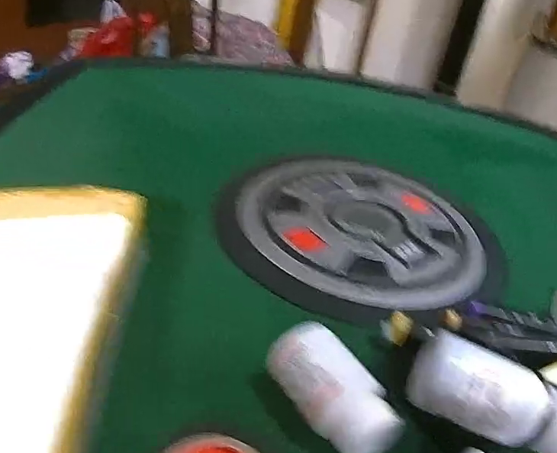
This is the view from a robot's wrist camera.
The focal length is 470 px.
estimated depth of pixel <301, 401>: 18.9 centimeters
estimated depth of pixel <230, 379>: 22.3 centimeters
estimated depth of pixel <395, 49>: 220.3 centimeters
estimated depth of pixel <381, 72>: 226.3 centimeters
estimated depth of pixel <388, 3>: 209.1 centimeters
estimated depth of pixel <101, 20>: 207.2 centimeters
